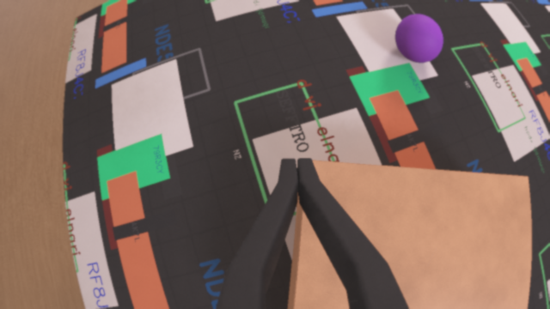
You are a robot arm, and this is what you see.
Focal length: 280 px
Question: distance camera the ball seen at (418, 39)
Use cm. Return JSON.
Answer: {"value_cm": 28.5}

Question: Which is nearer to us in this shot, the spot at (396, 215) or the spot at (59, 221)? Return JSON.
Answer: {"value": "spot at (396, 215)"}

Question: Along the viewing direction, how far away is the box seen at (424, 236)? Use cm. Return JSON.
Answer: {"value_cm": 18.7}

